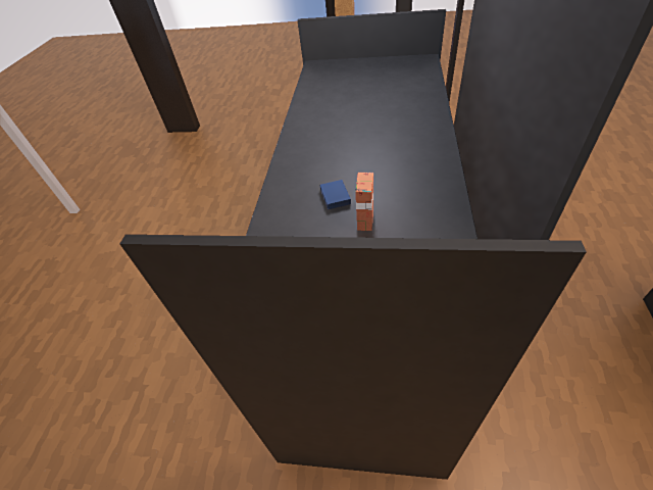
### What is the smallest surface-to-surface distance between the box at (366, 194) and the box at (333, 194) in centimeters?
3.9 centimeters

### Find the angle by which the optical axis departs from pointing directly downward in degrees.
43°

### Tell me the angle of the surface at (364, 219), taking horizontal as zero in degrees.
90°

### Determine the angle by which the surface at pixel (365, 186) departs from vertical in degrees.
89°

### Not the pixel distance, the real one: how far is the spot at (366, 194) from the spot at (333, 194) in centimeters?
19.8 centimeters

